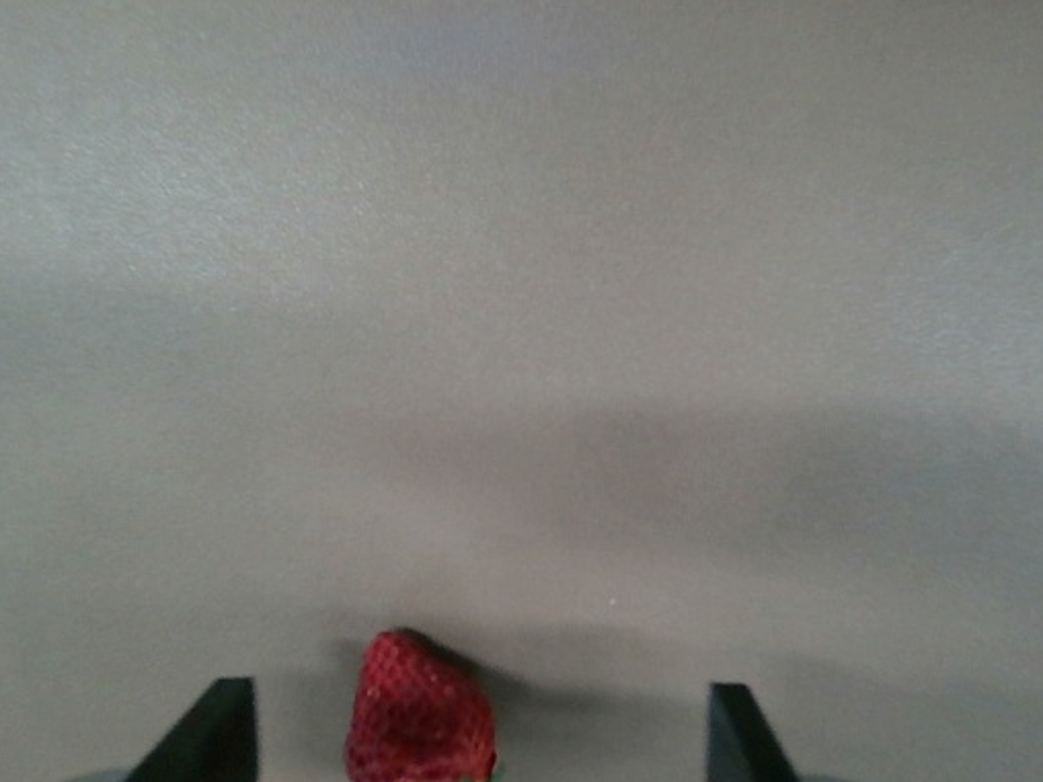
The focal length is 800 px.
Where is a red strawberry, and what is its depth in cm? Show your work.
Pixel: (421, 739)
Opposite edges: (352, 728), (493, 728)
Apparent span = 493 - 352 = 141 px
True span ≈ 2.9 cm
Distance from the camera = focal length · true span / apparent span = 800 · 2.9 / 141 = 16.5 cm
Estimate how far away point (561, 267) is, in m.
0.167
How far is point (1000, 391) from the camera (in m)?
0.166
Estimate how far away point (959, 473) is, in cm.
16.8
